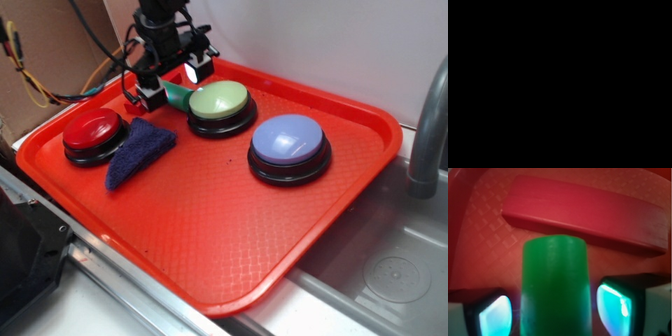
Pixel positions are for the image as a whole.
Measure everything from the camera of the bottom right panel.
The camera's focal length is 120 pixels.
i wonder if the red block located at (x=588, y=227) is wider than 5 cm
Write 1 for yes and 0 for no. -> 0
